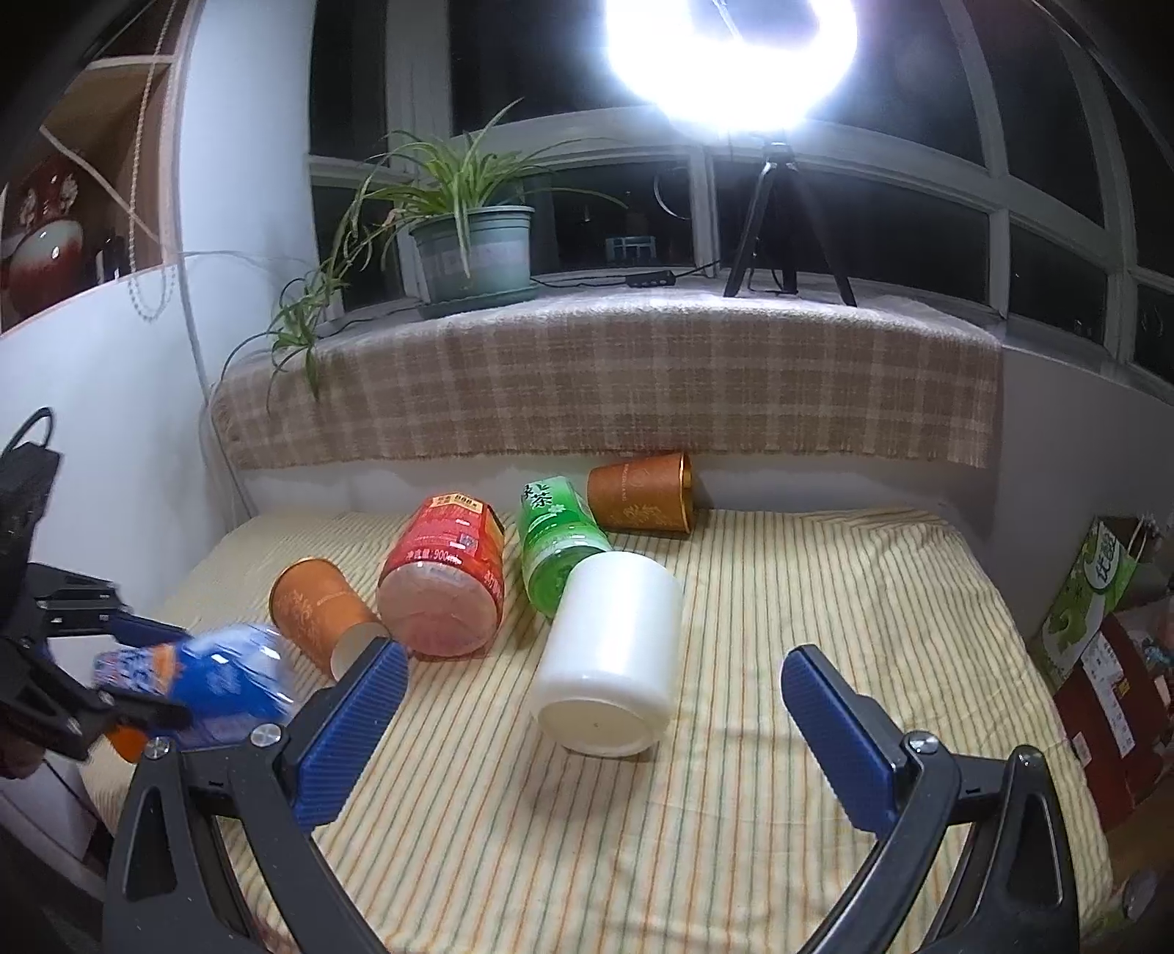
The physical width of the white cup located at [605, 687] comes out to 7.0 centimeters.
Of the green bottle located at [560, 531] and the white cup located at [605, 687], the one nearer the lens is the white cup.
